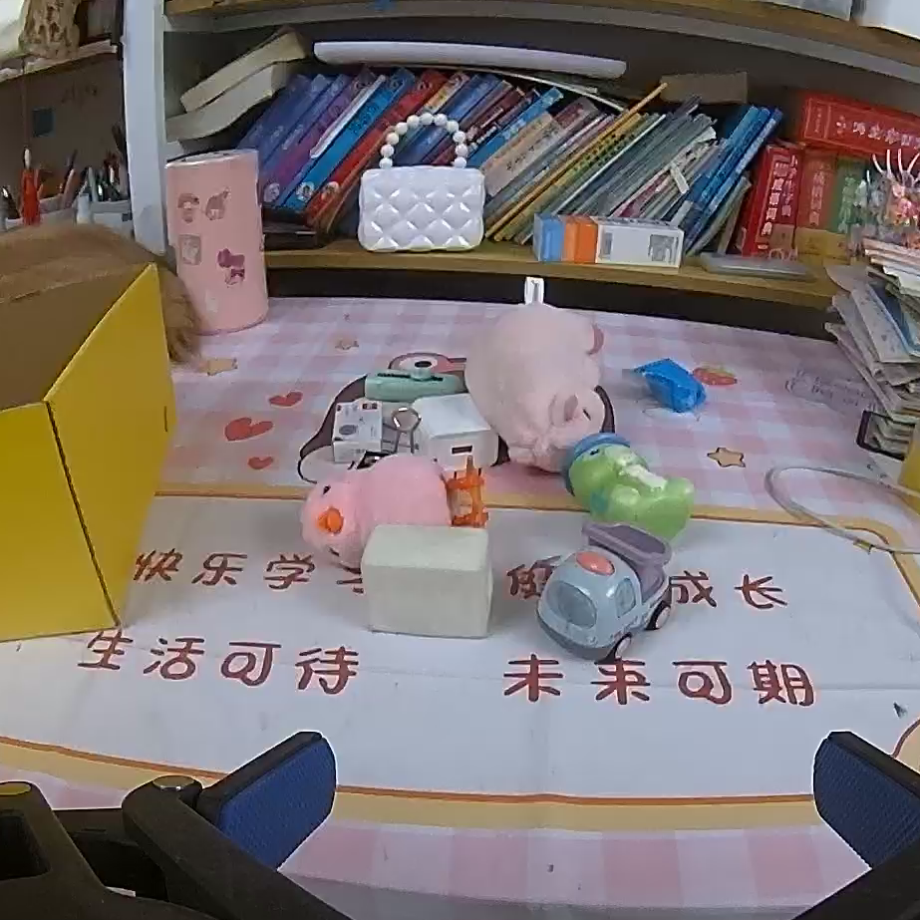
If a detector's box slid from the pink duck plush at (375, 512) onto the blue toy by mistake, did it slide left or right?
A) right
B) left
A) right
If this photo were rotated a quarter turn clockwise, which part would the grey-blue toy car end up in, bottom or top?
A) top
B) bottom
B) bottom
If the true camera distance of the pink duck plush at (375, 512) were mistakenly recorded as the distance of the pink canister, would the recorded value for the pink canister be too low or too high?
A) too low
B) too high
A) too low
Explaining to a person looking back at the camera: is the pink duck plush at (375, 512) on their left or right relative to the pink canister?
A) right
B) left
B) left
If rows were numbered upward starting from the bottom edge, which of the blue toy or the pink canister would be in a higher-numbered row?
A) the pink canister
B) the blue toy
A) the pink canister
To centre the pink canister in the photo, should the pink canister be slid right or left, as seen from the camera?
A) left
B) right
B) right
